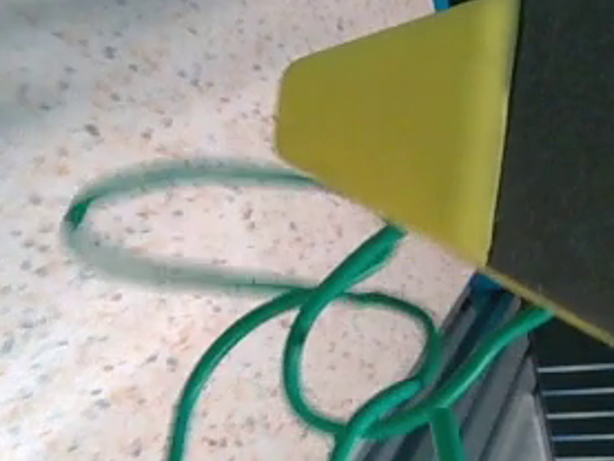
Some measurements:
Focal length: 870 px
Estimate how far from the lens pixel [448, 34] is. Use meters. 0.109
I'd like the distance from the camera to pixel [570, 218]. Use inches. 4.2
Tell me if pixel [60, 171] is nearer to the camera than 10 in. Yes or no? Yes.
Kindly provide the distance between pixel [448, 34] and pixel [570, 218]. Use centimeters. 2.8
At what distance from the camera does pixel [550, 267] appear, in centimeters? 10.9
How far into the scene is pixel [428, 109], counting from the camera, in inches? 4.4
